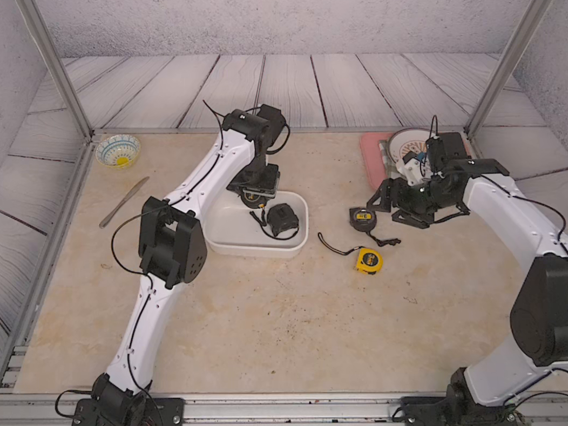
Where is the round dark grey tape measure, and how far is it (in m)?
(363, 220), 0.993 m
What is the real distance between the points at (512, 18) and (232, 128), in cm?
79.2
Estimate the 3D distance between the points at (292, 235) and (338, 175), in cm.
23.7
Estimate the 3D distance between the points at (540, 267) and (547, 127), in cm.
65.3
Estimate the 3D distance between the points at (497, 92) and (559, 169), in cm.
30.0
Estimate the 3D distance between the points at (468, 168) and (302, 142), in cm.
61.0
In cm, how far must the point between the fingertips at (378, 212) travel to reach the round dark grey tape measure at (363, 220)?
11.4
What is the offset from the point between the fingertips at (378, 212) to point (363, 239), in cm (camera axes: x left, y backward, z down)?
0.6, -11.0, 8.0
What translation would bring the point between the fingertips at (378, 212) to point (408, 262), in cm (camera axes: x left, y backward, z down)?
-9.2, -7.2, 12.6
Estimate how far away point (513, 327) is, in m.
0.511
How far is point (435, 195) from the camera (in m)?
0.735
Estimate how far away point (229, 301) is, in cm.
89.7
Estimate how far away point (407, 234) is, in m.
1.006
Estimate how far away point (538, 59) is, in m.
0.992
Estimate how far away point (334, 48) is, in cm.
107.5
